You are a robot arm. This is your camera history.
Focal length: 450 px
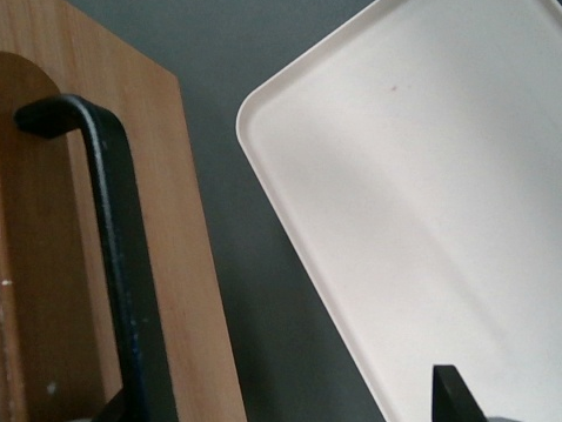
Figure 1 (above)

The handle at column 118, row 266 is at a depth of 0.123 metres.
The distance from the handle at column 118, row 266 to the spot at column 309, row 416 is 0.294 metres.
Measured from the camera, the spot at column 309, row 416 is 0.365 metres away.
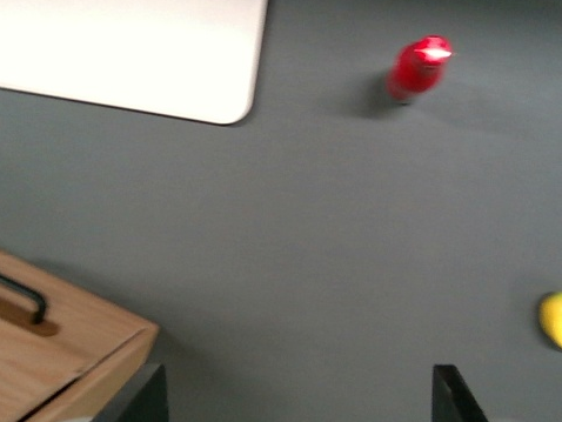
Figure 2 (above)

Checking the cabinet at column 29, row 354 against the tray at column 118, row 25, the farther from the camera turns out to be the tray.
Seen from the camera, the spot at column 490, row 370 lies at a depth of 0.601 metres.
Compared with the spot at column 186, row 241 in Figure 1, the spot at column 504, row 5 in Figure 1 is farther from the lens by 0.120 metres.
